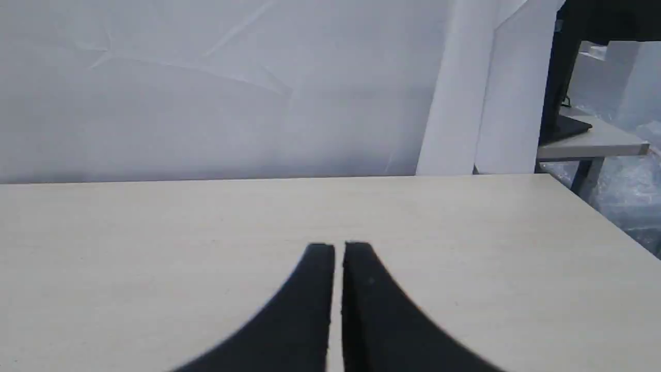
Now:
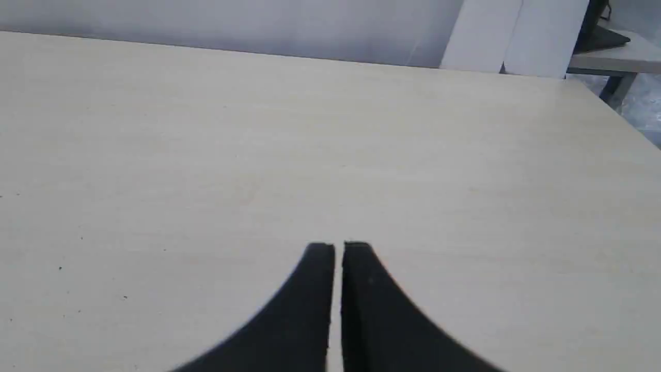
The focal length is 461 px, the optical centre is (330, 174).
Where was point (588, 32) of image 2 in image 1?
[551, 122]
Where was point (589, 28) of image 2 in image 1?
[552, 118]
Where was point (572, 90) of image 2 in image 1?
[544, 182]
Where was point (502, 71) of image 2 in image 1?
[474, 172]
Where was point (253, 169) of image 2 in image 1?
[245, 304]
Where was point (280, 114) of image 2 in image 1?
[269, 240]
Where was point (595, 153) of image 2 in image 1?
[572, 248]
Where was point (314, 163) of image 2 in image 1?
hidden
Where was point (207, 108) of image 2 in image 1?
[199, 243]
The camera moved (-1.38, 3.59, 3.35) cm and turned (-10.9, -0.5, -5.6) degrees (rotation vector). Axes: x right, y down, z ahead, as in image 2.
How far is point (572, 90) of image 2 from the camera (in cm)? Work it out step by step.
Match in image 1: (544, 182)
Lens distortion: small
Without the rotation = (544, 182) rotated by (10.9, 0.5, 5.6) degrees = (554, 115)
Disparity in y = 115 - 90 = 25 px
Pixels from centre = 115 - 174 = -59 px
Depth = (focal length × move down - pixels from centre × move ahead) / disparity = (461 × 3.59 - (-59) × 3.35) / 25 = (1654.99 - (-197.65)) / 25 = 1852.64 / 25 = 74.1 cm
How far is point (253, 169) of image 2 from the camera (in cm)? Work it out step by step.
Match in image 1: (245, 304)
Lens distortion: small
Without the rotation = (245, 304) rotated by (10.9, 0.5, 5.6) degrees = (244, 205)
Disparity in y = 205 - 169 = 36 px
Pixels from centre = 205 - 174 = 31 px
Depth = (focal length × move down - pixels from centre × move ahead) / disparity = (461 × 3.59 - 31 × 3.35) / 36 = (1654.99 - 103.85) / 36 = 1551.14 / 36 = 43.1 cm
